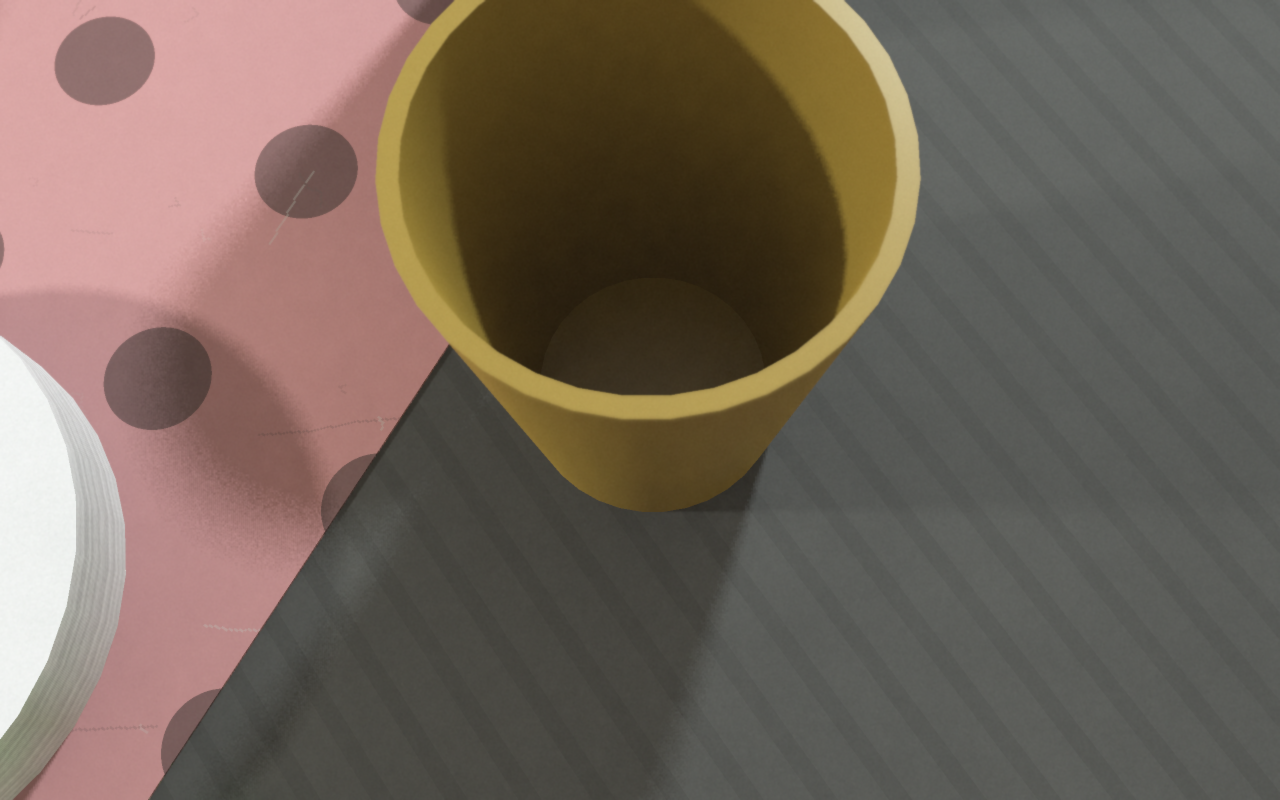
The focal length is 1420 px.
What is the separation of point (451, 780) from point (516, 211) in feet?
0.342

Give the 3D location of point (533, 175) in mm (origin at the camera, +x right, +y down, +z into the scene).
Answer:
(-18, -37, 235)

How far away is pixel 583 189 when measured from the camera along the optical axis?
0.249 meters

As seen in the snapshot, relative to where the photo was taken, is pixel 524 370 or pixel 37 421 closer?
pixel 524 370

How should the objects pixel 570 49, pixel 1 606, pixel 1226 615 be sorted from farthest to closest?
pixel 1226 615 > pixel 1 606 > pixel 570 49

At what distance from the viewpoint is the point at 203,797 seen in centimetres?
25.9

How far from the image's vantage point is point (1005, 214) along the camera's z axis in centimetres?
29.1

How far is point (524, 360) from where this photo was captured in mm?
263

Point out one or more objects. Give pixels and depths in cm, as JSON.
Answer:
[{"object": "cup", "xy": [648, 220], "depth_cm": 26.4}]

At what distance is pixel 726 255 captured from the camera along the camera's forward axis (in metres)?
0.267

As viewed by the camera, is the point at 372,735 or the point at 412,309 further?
the point at 412,309

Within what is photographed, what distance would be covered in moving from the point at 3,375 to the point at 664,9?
0.457 feet

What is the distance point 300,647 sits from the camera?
26.7cm

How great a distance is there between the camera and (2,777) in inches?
9.78

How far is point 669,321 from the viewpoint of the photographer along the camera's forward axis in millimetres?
281

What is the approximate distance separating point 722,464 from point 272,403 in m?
0.101

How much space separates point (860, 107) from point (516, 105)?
0.054m

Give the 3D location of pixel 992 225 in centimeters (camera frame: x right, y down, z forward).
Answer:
(7.2, -3.6, 29.0)
